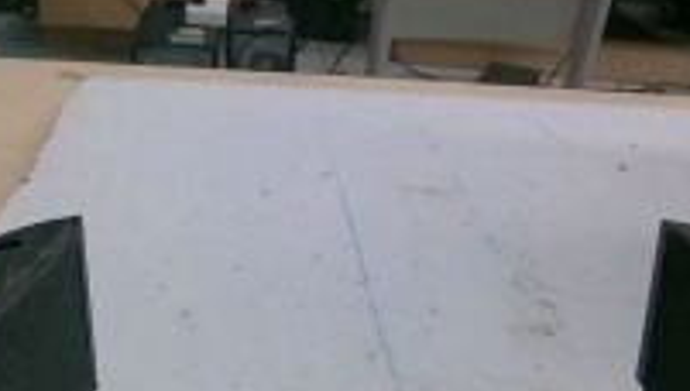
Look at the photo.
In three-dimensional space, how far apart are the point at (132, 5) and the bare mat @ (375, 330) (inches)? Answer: About 98.1 inches.
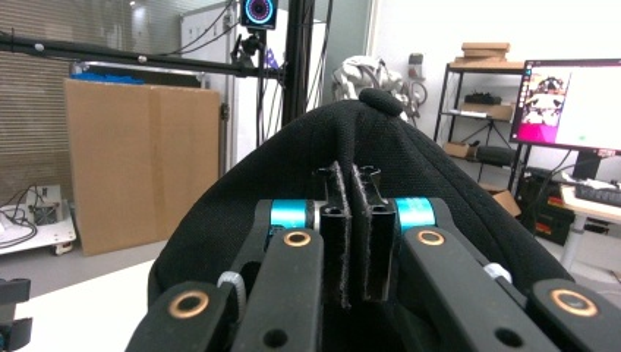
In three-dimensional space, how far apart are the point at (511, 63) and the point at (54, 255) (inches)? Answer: About 137.2 inches.
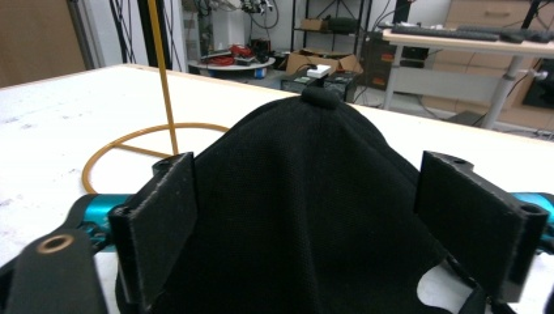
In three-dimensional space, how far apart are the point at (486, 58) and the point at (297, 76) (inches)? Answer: About 57.0 inches.
